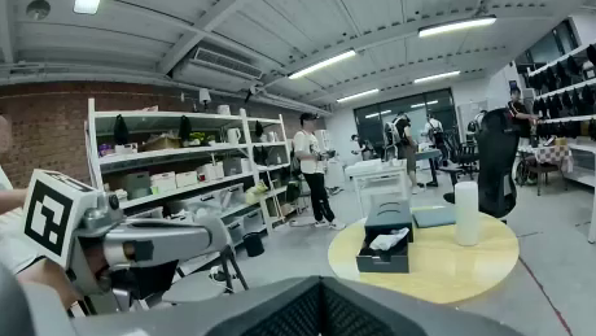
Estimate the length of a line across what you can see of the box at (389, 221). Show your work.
Physical span ≈ 15.0 cm
Edges: (366, 221), (411, 221)
Span in the image = 411 - 366 = 45 px
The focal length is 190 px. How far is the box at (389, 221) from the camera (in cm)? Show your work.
Distance = focal length × physical span / span in the image = 190 × 15.0 / 45 = 63.3 cm
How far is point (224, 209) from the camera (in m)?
2.355
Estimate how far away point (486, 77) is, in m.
4.163
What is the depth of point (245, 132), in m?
2.848
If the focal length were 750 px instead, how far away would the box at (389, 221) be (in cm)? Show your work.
Distance = focal length × physical span / span in the image = 750 × 15.0 / 45 = 250.0 cm
